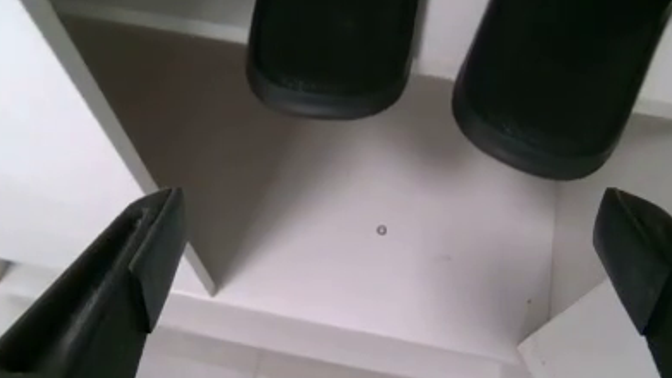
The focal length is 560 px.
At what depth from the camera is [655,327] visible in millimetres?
101

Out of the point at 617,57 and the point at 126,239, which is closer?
the point at 126,239

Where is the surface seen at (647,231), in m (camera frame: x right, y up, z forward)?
(0.060, -0.008, 0.105)

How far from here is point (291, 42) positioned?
0.837 ft

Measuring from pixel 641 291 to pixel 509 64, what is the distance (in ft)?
0.518

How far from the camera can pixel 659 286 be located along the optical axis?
0.319 ft

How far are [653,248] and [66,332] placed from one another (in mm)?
101

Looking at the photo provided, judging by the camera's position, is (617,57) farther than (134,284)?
Yes

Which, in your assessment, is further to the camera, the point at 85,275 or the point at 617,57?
the point at 617,57

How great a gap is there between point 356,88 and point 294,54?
3.2 cm

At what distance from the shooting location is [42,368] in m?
0.076

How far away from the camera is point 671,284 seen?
95mm

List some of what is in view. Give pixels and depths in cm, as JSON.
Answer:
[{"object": "black slippers", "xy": [336, 12], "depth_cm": 25.9}]

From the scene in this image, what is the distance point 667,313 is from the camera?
0.319 ft

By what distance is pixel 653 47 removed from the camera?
247 mm

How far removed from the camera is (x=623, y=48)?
0.244 metres

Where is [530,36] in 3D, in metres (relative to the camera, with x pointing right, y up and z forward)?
(0.085, 0.066, 0.248)

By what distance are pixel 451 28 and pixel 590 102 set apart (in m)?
0.071
